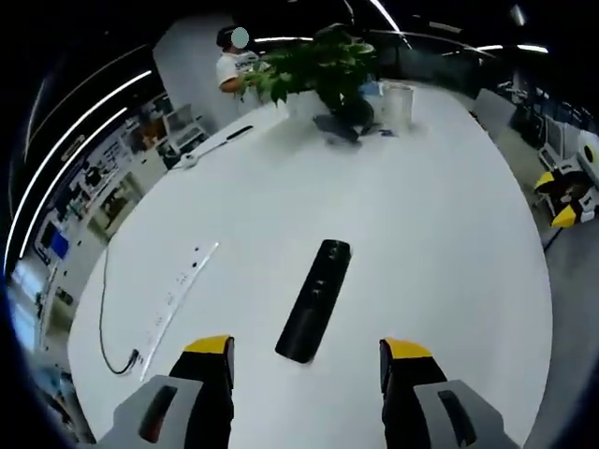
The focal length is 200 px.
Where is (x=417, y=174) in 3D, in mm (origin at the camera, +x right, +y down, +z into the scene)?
(207, -124, 323)

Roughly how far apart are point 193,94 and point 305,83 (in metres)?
2.673

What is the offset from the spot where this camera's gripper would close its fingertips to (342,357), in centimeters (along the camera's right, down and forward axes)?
(3.6, 7.2, 5.3)

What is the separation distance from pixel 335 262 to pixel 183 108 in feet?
9.120

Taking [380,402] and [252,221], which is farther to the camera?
[252,221]

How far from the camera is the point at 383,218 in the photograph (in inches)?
10.89

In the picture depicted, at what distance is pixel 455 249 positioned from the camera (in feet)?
0.720

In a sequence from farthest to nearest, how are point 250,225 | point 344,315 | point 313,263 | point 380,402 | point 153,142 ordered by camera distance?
point 153,142 > point 250,225 > point 313,263 > point 344,315 > point 380,402

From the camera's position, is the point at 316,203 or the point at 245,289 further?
the point at 316,203

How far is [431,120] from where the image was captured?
0.482 meters

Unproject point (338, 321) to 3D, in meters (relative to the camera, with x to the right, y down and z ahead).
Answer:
(0.032, 0.090, 0.204)

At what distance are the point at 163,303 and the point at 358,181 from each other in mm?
410

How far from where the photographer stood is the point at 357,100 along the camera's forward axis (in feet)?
1.369

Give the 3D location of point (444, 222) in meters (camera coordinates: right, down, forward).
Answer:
(0.203, -0.026, 0.249)

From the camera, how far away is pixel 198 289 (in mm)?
264

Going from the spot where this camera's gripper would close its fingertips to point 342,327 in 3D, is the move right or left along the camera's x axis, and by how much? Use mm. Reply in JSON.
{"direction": "right", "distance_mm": 38}

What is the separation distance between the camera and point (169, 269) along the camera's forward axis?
302 mm

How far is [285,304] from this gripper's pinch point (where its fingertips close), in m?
0.110

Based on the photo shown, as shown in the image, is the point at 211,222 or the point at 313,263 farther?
the point at 211,222

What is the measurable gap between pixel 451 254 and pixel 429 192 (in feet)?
0.420

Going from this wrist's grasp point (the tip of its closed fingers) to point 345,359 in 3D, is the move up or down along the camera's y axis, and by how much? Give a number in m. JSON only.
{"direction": "down", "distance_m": 0.074}

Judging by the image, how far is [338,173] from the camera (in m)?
0.362

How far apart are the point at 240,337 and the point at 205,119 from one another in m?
2.855

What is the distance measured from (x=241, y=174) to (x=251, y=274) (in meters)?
0.285

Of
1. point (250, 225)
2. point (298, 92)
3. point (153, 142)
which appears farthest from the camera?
point (153, 142)

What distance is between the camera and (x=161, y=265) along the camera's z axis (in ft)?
1.034

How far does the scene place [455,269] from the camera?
20.3cm
